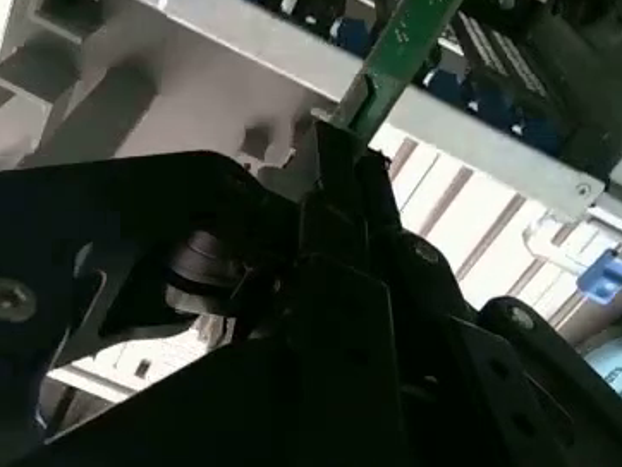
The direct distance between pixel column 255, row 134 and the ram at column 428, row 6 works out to 25.5 cm.
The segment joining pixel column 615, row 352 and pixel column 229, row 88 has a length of 29.8 cm.
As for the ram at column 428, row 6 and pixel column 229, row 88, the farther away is pixel column 229, row 88.
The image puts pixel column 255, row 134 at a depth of 40.6 cm.
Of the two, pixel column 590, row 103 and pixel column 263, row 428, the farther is pixel column 590, row 103.
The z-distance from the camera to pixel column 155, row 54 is 38.2 cm.
